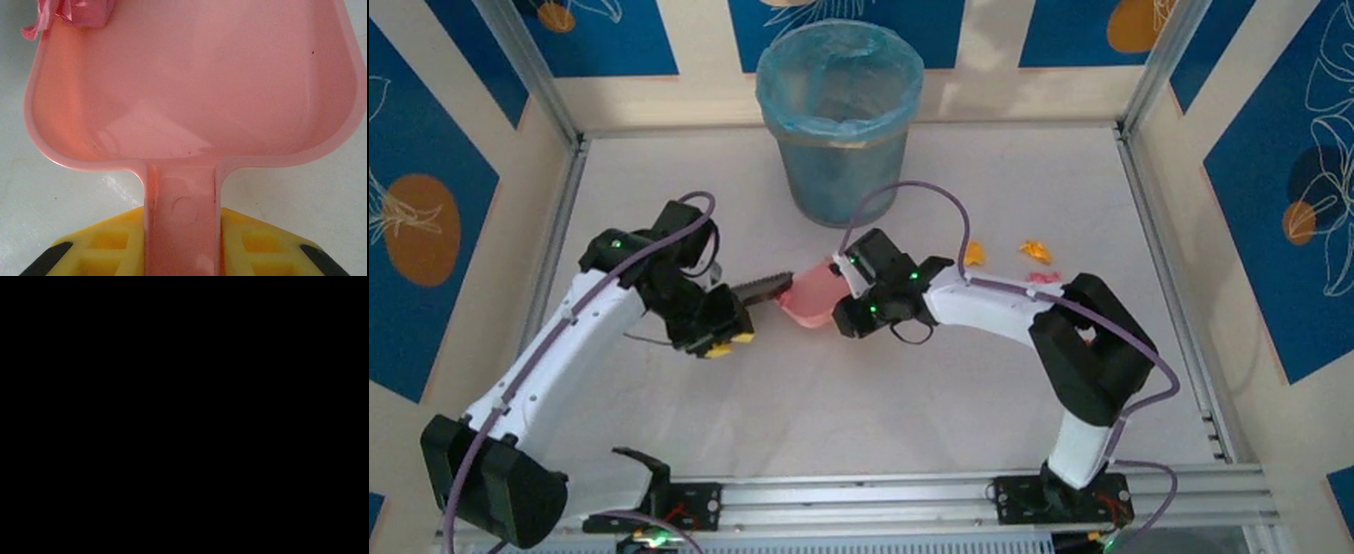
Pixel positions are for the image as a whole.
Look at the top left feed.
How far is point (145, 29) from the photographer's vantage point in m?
0.128

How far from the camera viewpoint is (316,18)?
0.110 metres

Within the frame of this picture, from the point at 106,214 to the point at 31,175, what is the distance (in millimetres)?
72

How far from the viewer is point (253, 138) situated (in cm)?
10.9

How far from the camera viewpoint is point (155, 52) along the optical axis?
0.406 ft

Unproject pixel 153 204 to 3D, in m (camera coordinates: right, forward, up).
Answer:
(-0.009, 0.075, -0.022)

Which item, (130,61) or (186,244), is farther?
(130,61)

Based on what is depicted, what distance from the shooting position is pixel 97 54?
0.126 meters

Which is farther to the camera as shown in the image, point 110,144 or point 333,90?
point 110,144

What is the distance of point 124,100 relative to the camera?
11.9cm

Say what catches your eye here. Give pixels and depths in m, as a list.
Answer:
- dustpan [195,86]: 0.118 m
- pink scrap [81,11]: 0.121 m

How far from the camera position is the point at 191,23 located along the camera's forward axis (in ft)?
0.411

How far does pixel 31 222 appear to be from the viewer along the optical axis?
0.563ft

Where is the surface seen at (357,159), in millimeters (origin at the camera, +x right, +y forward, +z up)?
(91, 115, -11)

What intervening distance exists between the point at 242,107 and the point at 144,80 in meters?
0.054

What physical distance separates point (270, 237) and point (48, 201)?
0.162 metres

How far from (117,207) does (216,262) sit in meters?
0.100
